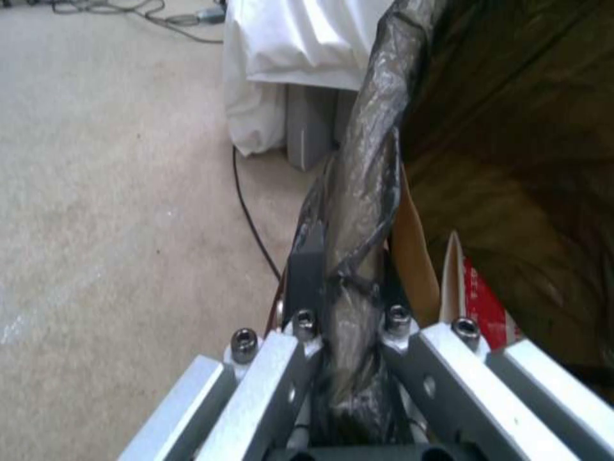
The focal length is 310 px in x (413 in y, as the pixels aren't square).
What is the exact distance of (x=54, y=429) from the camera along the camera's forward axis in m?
0.388

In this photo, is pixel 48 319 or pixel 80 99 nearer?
pixel 48 319

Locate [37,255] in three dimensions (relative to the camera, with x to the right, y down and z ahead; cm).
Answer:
(-47.2, 2.9, 54.2)

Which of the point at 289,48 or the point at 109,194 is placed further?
the point at 109,194

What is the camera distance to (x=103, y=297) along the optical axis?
0.505 m

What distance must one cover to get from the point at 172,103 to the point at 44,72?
16.44 inches

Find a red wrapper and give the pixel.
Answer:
[489, 307]

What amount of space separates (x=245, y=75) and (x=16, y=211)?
48.6 cm

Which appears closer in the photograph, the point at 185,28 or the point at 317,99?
the point at 317,99

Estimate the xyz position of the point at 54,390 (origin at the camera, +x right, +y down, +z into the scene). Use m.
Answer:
(-0.338, 0.158, 0.415)

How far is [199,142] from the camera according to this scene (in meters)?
0.784

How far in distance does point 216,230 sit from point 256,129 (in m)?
0.196

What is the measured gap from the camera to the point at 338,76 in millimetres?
567

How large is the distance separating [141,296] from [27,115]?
599 mm

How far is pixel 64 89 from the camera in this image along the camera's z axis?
2.890ft

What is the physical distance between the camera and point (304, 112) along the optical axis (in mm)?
670

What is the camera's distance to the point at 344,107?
746 mm

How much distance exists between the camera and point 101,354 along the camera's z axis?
1.474ft
